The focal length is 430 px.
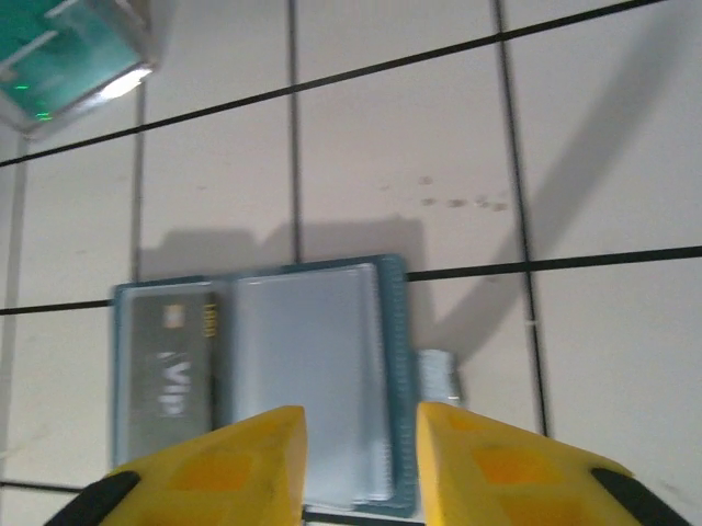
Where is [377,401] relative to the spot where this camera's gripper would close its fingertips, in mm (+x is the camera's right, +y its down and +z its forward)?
(9, 20, 81)

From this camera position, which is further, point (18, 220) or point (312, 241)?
point (18, 220)

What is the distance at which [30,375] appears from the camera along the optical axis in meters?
0.255

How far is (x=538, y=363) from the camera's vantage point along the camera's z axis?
164 millimetres

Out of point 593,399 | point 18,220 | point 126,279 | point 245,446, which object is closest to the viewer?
point 245,446

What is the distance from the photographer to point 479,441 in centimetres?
7.2

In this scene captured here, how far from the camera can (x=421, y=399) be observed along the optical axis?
174 millimetres

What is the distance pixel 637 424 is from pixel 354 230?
0.428ft

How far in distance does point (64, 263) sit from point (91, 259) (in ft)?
0.074

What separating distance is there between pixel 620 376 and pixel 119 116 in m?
0.288

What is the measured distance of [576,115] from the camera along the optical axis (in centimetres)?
17.0

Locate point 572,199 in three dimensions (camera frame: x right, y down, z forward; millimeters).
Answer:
(86, -26, 167)

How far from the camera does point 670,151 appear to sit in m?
0.158

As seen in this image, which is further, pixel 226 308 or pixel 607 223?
pixel 226 308

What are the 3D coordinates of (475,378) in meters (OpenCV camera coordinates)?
(0.049, 0.044, 0.171)

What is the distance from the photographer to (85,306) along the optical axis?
247 millimetres

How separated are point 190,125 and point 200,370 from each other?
5.22 inches

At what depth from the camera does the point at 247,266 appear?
0.698ft

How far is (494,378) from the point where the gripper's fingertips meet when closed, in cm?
9.3

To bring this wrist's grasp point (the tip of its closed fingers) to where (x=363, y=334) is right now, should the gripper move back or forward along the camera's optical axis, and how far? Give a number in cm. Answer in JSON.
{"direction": "forward", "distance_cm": 8.7}

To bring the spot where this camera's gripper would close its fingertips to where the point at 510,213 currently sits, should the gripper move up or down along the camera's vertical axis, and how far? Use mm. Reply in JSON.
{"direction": "up", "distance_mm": 56}

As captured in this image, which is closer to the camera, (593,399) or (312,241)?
(593,399)

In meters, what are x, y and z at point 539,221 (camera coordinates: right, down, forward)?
(0.074, -0.018, 0.170)

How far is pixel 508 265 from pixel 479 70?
0.282 feet

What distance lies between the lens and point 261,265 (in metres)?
0.210

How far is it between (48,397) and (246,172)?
0.175 m

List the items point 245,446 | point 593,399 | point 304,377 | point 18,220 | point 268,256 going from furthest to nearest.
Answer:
point 18,220 > point 268,256 > point 304,377 > point 593,399 > point 245,446
